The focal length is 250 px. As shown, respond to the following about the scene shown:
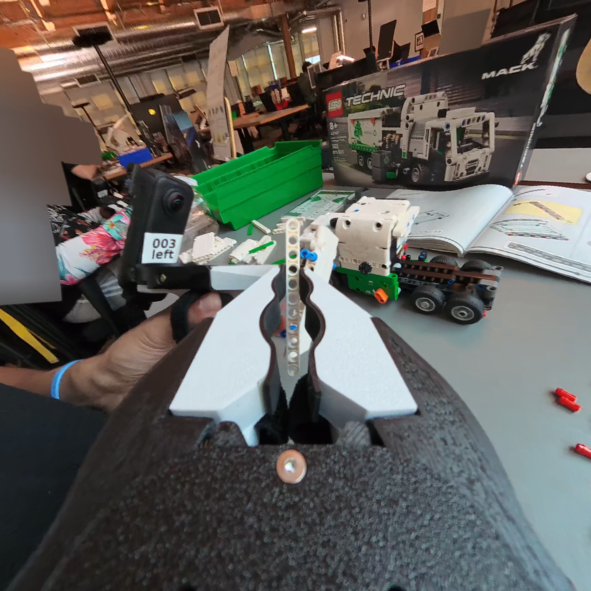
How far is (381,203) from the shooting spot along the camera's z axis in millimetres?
257

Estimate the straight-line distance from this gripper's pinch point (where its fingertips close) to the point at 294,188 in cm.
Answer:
50.3

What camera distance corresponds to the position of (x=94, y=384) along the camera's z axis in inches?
8.20

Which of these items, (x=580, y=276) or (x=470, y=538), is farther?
(x=580, y=276)

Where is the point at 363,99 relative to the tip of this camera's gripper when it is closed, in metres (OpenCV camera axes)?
(0.128, -0.349, 0.309)

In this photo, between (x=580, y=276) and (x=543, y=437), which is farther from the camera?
(x=580, y=276)

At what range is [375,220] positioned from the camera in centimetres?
23.3

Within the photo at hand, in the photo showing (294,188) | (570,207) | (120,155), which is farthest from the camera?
(120,155)

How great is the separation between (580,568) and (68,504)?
8.57 inches

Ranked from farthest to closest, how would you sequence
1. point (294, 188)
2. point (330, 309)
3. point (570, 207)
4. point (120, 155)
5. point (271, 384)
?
point (120, 155), point (294, 188), point (570, 207), point (330, 309), point (271, 384)

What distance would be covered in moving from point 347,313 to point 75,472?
0.763 feet

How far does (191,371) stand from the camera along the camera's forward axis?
0.07 meters

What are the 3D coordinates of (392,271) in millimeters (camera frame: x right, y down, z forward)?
(110, -27, 279)

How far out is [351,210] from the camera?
261 millimetres

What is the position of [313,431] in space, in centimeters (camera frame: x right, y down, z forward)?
(1.4, 10.2, 18.7)

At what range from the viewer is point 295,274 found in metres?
0.14

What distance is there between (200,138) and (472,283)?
4.831ft

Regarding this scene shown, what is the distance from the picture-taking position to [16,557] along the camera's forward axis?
137 mm

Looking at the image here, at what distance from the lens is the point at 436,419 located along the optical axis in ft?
0.20

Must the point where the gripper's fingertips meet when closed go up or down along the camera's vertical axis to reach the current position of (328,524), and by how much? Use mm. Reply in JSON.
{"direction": "down", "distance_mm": 54}

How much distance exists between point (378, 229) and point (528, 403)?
0.17 meters

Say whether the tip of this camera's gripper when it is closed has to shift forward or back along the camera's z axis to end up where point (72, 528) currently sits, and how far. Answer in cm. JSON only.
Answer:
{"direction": "back", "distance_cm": 10.8}

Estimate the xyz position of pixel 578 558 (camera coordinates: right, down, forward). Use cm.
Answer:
(14.1, 13.1, 12.3)

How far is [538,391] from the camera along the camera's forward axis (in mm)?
182

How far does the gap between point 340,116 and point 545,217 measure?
40.5 cm

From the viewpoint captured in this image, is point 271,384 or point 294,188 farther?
point 294,188

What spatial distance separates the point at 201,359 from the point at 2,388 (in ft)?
0.78
